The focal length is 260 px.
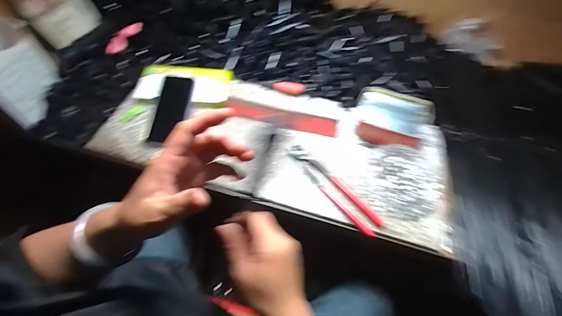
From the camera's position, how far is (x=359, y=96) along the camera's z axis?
55.2 cm

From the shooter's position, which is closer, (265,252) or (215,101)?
(265,252)

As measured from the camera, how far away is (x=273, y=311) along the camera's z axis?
272 millimetres

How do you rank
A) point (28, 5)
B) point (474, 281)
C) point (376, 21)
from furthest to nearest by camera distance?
point (376, 21), point (28, 5), point (474, 281)

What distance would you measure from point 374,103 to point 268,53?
0.863ft

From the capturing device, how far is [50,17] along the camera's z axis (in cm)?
53.1

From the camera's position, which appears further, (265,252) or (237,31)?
(237,31)

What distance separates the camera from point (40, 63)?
0.514m

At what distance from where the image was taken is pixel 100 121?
540 millimetres

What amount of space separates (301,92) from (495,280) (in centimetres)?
46.0

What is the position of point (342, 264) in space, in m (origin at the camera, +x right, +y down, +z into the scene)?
(0.150, 0.259, 0.645)

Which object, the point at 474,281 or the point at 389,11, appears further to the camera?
the point at 389,11

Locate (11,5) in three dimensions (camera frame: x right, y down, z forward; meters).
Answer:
(-0.491, -0.279, 0.483)

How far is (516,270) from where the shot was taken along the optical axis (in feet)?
1.292

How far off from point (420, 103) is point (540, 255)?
30.6 cm

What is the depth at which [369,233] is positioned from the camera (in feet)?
1.376

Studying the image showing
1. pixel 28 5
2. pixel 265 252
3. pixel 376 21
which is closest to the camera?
pixel 265 252

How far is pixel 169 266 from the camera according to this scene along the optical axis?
0.513 metres

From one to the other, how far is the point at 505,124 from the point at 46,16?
0.942 metres

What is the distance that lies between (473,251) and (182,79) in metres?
0.613

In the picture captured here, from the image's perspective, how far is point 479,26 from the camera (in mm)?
681

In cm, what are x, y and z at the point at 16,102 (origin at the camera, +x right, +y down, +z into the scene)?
(-49.0, -10.2, 48.9)

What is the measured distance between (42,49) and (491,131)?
905mm
